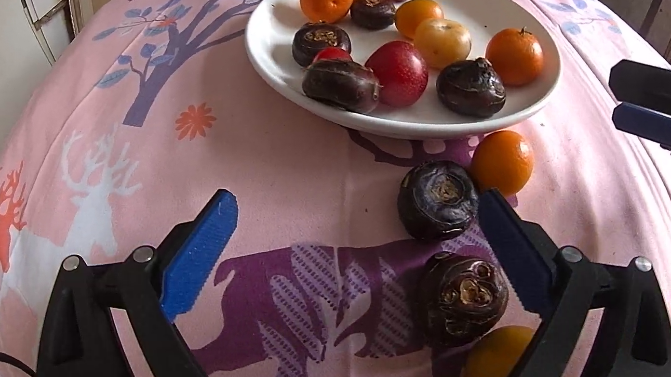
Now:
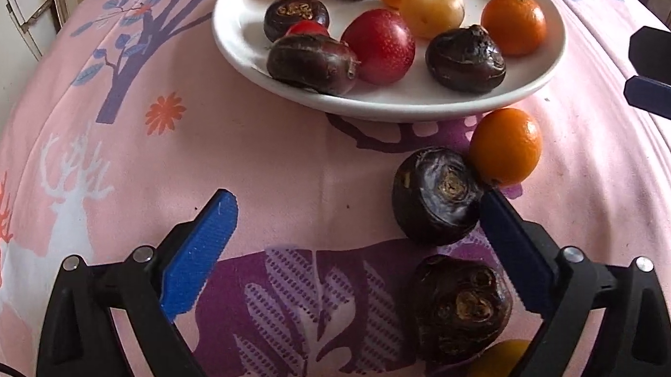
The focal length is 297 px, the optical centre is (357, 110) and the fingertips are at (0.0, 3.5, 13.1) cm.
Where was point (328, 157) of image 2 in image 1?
[350, 168]
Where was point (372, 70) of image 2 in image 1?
[391, 94]
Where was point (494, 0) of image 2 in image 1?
[498, 35]
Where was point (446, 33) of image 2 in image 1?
[454, 64]
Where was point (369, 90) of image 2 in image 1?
[388, 110]
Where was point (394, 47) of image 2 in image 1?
[411, 75]
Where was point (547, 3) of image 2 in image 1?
[545, 38]
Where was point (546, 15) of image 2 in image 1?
[544, 49]
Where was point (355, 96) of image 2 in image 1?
[377, 114]
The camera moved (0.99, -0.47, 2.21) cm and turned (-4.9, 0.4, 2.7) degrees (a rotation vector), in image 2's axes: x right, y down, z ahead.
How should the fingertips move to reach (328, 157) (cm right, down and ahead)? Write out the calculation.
Same point in image 1: (350, 168)
Lens distortion: small
Without the rotation = (350, 168) rotated by (4.9, -0.4, -2.7) degrees = (350, 142)
Shift in x = 350 - 328 = 22 px
Pixels from centre = 350 - 357 = -7 px
Depth = (focal length * move right - pixels from centre * move ahead) / shift = (297 * 0.99 - (-7) * 2.21) / 22 = (294.03 - (-15.47)) / 22 = 309.5 / 22 = 14.1 cm
Right of the camera = (x - centre x) * depth / focal length = (328 - 357) * 14.1 / 297 = -1.4 cm
Down from the camera = (y - centre y) * depth / focal length = (157 - 110) * 14.1 / 297 = 2.2 cm
Offset = (right, down, depth) - fingertips = (-1.4, 2.2, 14.1) - (0.0, 3.5, 13.1) = (-1.4, -1.3, 1.0) cm
Between the fingers? maybe
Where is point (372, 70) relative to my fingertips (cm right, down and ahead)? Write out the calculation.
Same point in image 1: (391, 94)
Lens distortion: small
Without the rotation = (391, 94) rotated by (4.9, -0.4, -2.7) degrees = (388, 67)
Shift in x = 388 - 372 = 16 px
Pixels from centre = 388 - 357 = 31 px
Depth = (focal length * move right - pixels from centre * move ahead) / shift = (297 * 0.99 - 31 * 2.21) / 16 = (294.03 - 68.51) / 16 = 225.52 / 16 = 14.1 cm
Right of the camera = (x - centre x) * depth / focal length = (372 - 357) * 14.1 / 297 = 0.7 cm
Down from the camera = (y - centre y) * depth / focal length = (70 - 110) * 14.1 / 297 = -1.9 cm
Offset = (right, down, depth) - fingertips = (0.7, -1.9, 14.1) - (0.0, 3.5, 13.1) = (0.7, -5.4, 1.0) cm
Between the fingers? no
